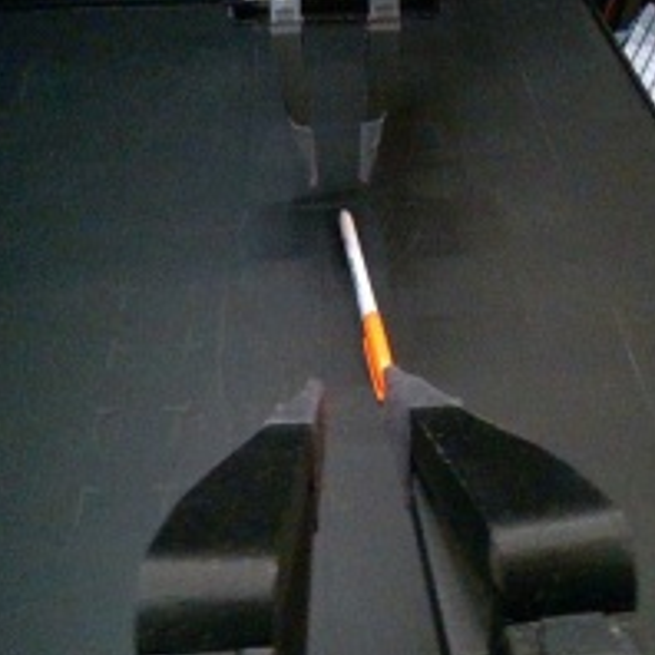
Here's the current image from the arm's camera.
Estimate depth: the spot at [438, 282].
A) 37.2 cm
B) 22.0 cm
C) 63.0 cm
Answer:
A) 37.2 cm
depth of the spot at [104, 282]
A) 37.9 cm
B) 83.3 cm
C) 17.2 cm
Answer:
A) 37.9 cm
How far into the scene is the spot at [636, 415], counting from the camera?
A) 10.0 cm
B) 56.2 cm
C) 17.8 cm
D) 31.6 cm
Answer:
D) 31.6 cm
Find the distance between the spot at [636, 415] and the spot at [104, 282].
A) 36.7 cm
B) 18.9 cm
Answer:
A) 36.7 cm
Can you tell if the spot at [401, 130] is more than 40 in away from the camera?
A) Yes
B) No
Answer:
B) No
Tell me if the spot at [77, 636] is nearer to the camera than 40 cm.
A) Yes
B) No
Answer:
A) Yes
